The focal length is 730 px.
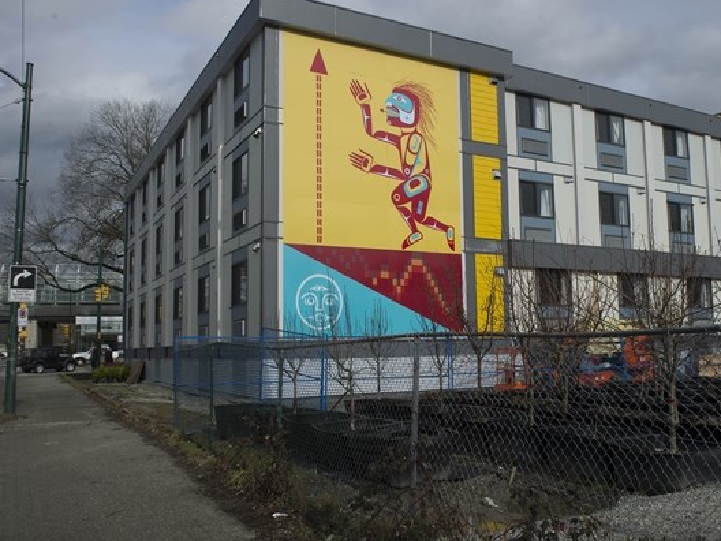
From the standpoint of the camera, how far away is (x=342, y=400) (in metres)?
9.00

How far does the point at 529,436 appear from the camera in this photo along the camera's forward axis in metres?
5.98

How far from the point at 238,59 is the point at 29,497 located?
58.9ft

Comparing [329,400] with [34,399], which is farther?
[34,399]

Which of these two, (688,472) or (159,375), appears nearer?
(688,472)

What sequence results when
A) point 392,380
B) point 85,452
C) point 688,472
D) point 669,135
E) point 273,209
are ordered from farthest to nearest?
point 669,135
point 273,209
point 392,380
point 85,452
point 688,472

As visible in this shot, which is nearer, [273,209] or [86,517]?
[86,517]

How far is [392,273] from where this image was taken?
21.6 meters

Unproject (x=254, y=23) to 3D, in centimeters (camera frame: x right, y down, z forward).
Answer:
(-295, -689, 2068)

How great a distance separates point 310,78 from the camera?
21.1 meters

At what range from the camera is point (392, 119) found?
72.9 feet

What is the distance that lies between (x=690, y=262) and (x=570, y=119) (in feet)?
58.2

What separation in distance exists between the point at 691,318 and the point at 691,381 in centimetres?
458

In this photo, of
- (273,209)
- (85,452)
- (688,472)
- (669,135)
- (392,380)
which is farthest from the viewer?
(669,135)

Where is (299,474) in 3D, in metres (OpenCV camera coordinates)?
(-0.57, 1.92, 6.89)

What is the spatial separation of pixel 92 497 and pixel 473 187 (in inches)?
700

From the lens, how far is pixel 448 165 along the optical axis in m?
23.0

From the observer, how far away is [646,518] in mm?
5897

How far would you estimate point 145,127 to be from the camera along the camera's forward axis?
48.5 meters

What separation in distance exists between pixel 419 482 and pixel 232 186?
19.7 metres

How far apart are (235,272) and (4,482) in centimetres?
1428

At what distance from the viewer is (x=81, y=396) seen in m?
22.7

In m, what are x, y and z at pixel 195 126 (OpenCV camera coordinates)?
(-6.23, -5.46, 28.14)
